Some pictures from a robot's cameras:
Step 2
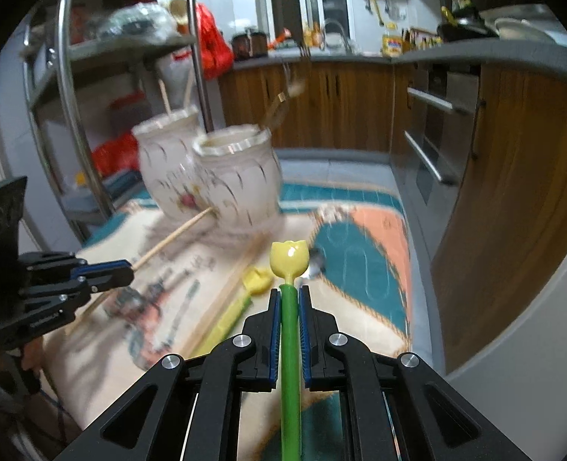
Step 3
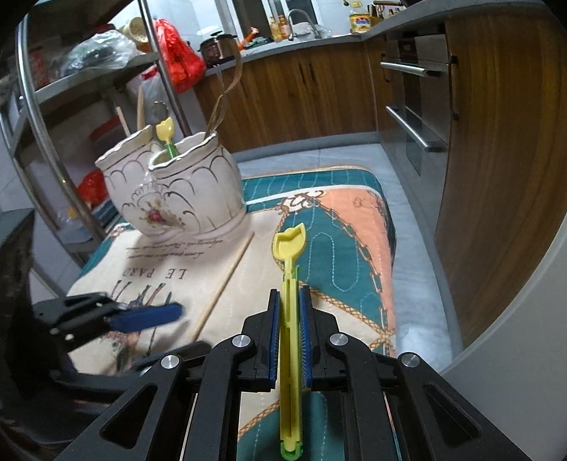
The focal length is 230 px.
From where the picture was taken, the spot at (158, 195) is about 0.210 meters away.
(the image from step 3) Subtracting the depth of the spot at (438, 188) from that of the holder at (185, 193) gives -0.357 meters.
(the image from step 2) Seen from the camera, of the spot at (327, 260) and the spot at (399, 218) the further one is the spot at (399, 218).
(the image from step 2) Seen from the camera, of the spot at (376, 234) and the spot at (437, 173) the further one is the spot at (437, 173).
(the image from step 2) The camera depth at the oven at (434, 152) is 0.646 meters.
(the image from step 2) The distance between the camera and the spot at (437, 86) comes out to 0.528 meters.
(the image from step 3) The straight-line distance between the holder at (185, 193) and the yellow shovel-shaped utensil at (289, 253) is 0.118 meters.
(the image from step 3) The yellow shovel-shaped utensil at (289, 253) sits 0.145 meters from the camera.
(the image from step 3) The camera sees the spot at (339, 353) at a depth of 0.071 meters.
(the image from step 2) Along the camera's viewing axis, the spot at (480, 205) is 0.368 meters out.
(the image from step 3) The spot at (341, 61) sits 1.130 meters from the camera.
